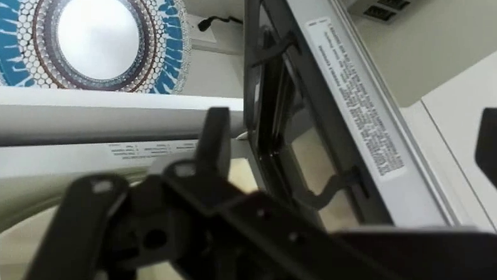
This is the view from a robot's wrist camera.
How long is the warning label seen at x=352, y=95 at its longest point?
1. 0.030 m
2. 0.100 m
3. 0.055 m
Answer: 2
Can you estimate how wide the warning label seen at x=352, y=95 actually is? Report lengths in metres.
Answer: 0.019 m
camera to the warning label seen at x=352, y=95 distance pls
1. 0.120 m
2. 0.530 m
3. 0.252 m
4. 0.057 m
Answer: 3
